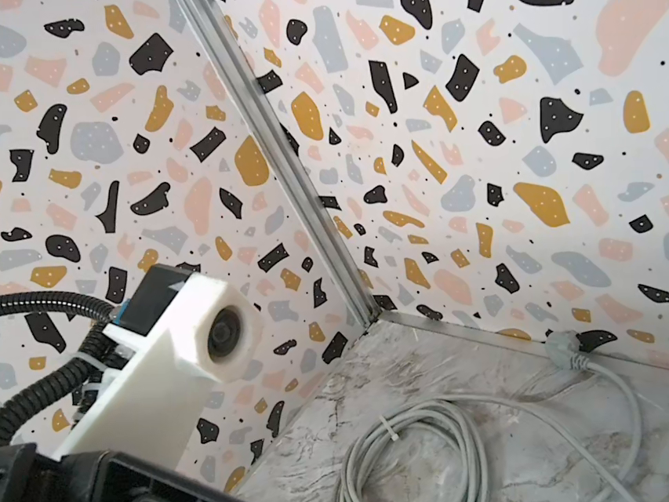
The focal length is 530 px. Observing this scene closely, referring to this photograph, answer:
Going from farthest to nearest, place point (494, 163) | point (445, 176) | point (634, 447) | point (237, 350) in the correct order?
1. point (445, 176)
2. point (494, 163)
3. point (634, 447)
4. point (237, 350)

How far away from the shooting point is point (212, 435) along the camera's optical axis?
2.505 ft

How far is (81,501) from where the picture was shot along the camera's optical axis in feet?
0.43

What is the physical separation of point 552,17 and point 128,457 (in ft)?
1.47

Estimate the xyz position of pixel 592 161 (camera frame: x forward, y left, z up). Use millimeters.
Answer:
(502, -232, 73)

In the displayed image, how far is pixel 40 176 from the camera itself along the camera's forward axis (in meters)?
0.62

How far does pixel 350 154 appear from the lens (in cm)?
71.2

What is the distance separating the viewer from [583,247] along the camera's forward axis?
56.3 cm

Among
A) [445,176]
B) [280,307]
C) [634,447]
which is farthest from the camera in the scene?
[280,307]

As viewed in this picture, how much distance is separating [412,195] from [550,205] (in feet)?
0.58

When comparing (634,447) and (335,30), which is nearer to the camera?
(634,447)

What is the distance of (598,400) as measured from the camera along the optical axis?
561mm

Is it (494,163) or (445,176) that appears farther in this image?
(445,176)

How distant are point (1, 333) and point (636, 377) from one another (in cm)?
71.3

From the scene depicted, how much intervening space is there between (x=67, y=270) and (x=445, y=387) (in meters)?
0.50

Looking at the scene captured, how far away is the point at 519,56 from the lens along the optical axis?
0.49 metres

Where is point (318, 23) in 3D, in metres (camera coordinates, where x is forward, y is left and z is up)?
(0.616, 0.021, 0.234)

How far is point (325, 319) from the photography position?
2.881 feet

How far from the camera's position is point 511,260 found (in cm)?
63.8

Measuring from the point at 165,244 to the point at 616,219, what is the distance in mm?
534

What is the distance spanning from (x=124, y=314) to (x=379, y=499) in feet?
1.57

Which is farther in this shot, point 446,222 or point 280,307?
point 280,307

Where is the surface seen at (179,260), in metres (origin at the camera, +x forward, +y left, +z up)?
(0.728, 0.218, -0.014)
